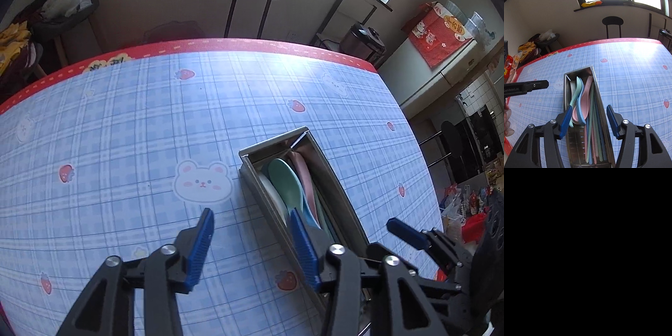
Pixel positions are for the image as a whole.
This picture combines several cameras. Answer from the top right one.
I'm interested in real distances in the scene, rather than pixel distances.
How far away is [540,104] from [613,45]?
0.417 meters

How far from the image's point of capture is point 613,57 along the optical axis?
29.4cm

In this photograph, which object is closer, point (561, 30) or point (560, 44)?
point (561, 30)

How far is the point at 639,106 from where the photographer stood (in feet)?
0.575

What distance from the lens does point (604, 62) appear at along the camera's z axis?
29.1 centimetres

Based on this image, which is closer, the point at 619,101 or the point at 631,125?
the point at 631,125

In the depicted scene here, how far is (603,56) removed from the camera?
1.019 ft

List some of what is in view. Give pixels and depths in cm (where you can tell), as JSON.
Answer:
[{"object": "cooker", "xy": [666, 37]}, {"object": "blue checked tablecloth", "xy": [634, 77], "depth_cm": 22.3}, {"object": "open steel utensil box", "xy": [566, 95], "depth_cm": 21.2}, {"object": "blue spoon", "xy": [579, 109], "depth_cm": 17.8}, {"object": "white spoon", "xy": [573, 85], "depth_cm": 24.5}, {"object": "black stool", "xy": [613, 20], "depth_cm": 65.4}]

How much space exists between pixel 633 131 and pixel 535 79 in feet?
1.486

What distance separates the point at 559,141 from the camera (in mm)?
176

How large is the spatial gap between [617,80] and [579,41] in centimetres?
107.7

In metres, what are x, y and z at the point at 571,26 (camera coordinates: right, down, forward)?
(-0.223, -0.795, 0.871)

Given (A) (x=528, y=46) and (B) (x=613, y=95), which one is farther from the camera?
(A) (x=528, y=46)

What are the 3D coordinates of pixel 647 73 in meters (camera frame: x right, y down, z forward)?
(0.206, -0.039, 0.218)

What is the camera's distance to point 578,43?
43.46 inches

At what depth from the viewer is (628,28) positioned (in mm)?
828

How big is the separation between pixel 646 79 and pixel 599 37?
103.5 centimetres

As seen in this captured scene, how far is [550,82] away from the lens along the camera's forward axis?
31.3 centimetres
